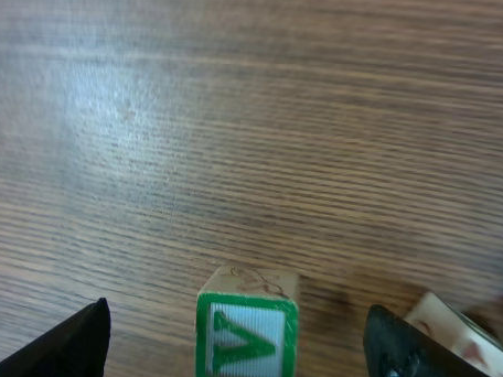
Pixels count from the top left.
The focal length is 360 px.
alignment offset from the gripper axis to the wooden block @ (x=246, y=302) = 3 mm right, then 0 mm up
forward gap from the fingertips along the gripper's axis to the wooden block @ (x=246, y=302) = 7 mm
